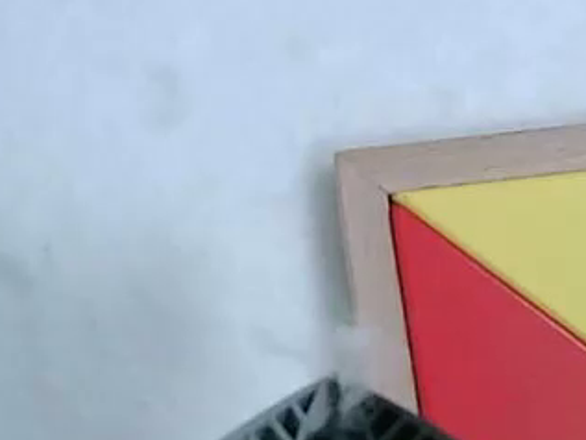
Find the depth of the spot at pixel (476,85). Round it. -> 17cm.
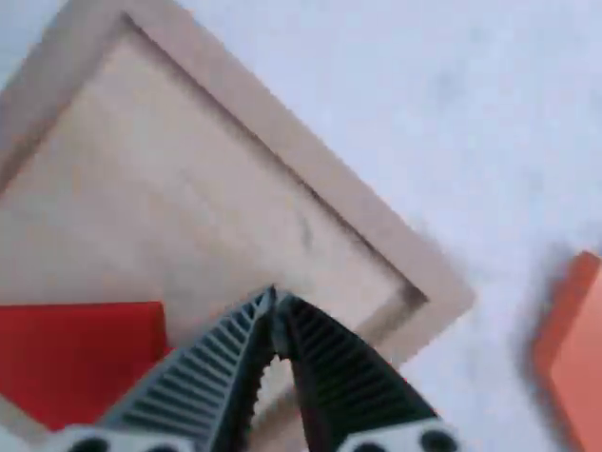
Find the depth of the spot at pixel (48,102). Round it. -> 11cm.
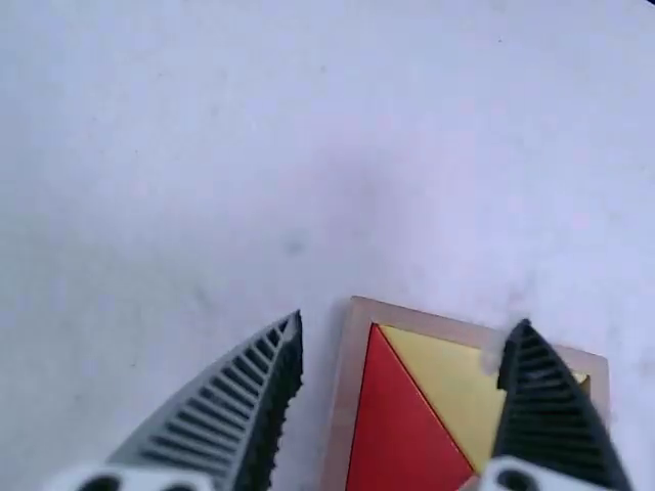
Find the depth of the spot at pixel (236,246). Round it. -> 19cm.
